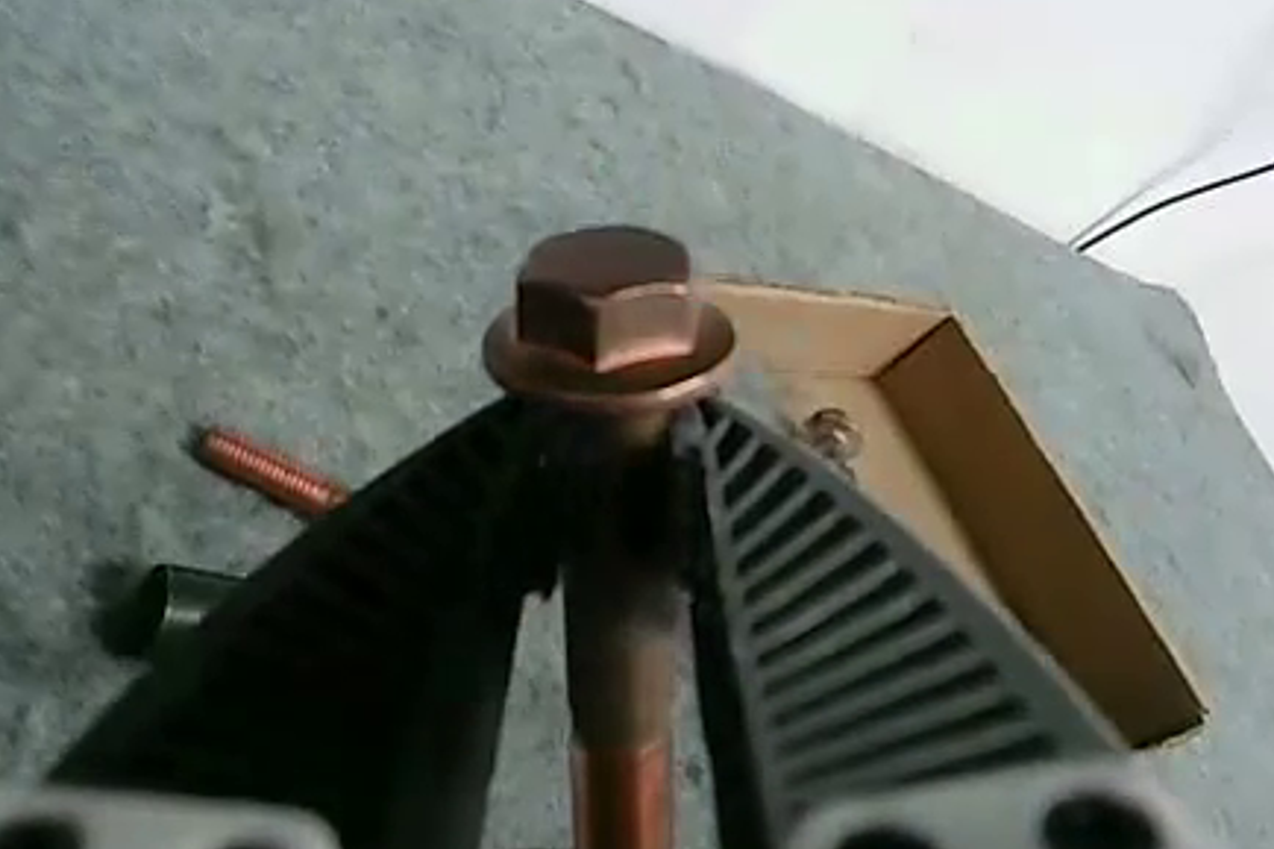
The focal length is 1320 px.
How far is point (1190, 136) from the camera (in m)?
0.708
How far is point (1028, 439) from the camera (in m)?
0.448
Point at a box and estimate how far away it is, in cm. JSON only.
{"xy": [952, 459], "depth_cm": 46.4}
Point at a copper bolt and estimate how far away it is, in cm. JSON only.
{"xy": [221, 450], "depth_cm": 27.7}
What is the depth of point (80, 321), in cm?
28.3
